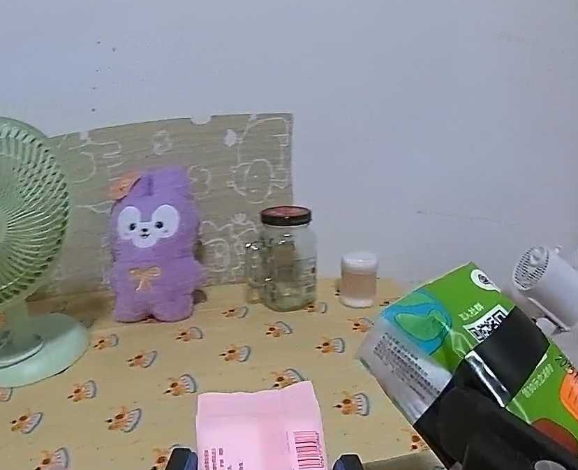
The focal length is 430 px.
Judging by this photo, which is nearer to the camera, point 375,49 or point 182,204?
point 182,204

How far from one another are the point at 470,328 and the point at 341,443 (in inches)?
11.18

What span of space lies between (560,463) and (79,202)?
0.692 meters

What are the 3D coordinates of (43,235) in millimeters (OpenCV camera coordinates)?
(-263, -13, 416)

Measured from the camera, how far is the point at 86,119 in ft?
1.967

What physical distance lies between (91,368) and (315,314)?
31.5cm

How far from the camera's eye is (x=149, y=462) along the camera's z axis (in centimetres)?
32.3

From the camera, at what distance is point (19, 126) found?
369 mm

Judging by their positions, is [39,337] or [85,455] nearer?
[85,455]

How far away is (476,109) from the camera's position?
71.8 centimetres

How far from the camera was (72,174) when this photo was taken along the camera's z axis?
0.617 metres

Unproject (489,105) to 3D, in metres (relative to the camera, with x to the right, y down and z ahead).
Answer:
(0.367, -0.262, 0.721)

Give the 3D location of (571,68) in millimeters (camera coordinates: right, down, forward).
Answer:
(587, -401, 726)

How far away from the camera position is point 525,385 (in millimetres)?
103

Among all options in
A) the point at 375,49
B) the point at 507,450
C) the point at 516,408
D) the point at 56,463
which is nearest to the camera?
the point at 507,450

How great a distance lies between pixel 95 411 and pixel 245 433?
356 mm

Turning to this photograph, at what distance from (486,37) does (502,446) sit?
808mm

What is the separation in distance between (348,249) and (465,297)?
2.024 feet

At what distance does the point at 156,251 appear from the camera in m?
0.572

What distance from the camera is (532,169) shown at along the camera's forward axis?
0.771m

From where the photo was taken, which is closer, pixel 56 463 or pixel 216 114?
pixel 56 463

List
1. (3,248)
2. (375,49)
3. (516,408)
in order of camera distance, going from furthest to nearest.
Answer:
(375,49) > (3,248) > (516,408)

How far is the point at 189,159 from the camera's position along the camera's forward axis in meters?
0.652
